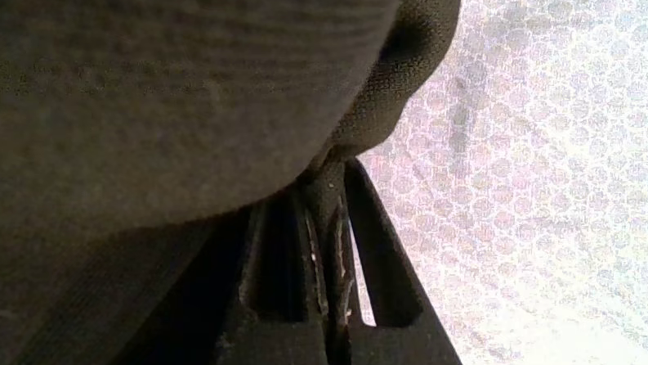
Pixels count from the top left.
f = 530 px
Give me the range from the camera to the point at (x=578, y=137). Answer in meters. A rough figure will do. Just the number.
Answer: 0.18
What's the camera depth reading for the point at (x=548, y=60)? Answer in meters. A rough figure will do. Just the number.
Answer: 0.17
How far does the point at (x=549, y=15) lie from the point of view of this shot? Answer in meters. A rough figure will do. Just the number.
Answer: 0.17
Find the depth of the point at (x=417, y=152). Answer in meters. A rough figure will do. Just the number.
Answer: 0.18
If I drew a straight line from the point at (x=417, y=152) to the point at (x=549, y=15), how long would it be? Answer in meters. A rough figure will do. Just the number.
Answer: 0.06
Compute the depth of the point at (x=543, y=257) in camera coordinates. Answer in meters. A rough figure will do. Just the number.
Answer: 0.19
